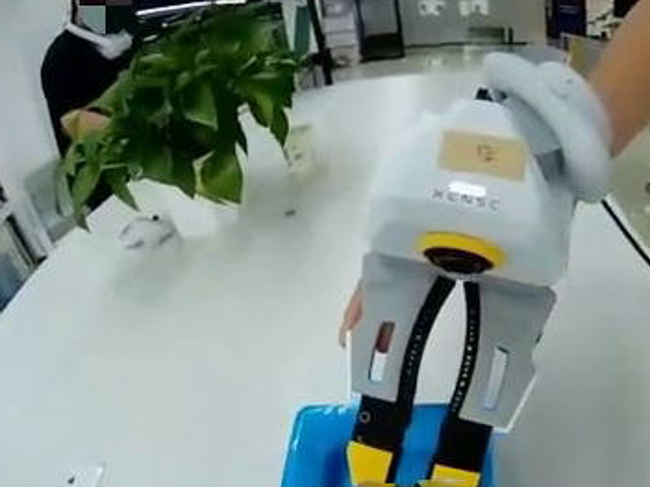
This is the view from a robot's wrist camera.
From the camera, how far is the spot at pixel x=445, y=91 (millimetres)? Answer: 1150 mm.
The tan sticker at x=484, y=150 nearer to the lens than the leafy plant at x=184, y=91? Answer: Yes.
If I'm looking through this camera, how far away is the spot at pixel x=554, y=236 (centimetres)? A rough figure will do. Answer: 10 cm.
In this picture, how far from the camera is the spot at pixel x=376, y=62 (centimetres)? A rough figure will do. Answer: 590 cm.
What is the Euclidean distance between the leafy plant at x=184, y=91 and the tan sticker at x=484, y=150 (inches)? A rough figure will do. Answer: 17 in.
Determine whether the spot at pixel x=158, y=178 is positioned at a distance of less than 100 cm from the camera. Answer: Yes.
